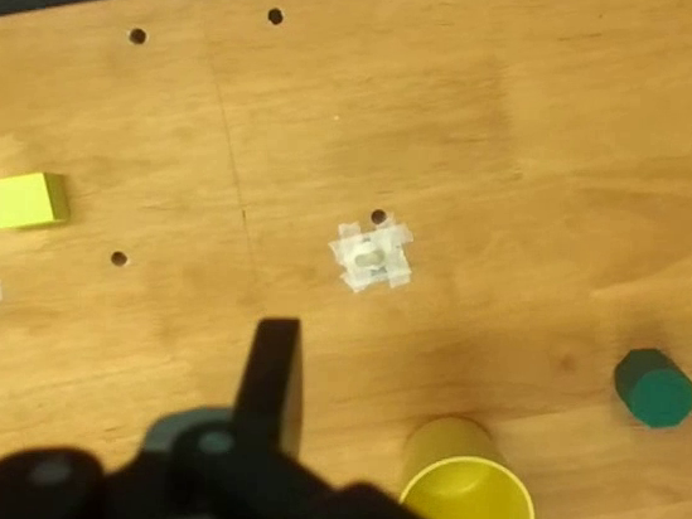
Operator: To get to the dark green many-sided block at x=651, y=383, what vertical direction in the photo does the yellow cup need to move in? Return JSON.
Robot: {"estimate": "up"}
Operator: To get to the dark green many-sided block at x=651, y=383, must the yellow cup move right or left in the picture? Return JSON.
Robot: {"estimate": "right"}
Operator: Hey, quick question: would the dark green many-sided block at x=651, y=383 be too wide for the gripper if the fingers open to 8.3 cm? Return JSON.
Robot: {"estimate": false}
